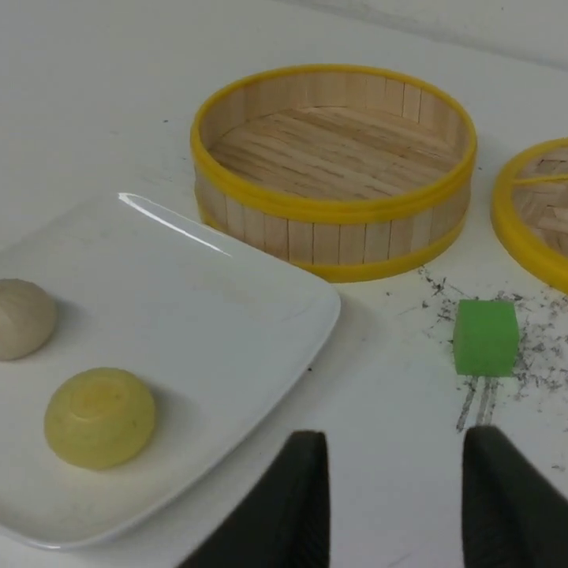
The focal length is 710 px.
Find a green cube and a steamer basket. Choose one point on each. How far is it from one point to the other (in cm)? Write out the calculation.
Green cube: at (487, 338), depth ≈ 39.4 cm
Steamer basket: at (334, 144), depth ≈ 53.6 cm
Difference across the image ≈ 16.2 cm
Depth difference = 53.6 - 39.4 = 14.2 cm
Straight-line distance = √(difference across the image² + depth difference²) = √(16.2² + 14.2²) = 21.5 cm
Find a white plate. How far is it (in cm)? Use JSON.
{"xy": [193, 312], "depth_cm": 44.2}
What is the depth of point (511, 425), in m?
0.383
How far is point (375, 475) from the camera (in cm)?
35.8
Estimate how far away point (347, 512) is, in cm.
34.3
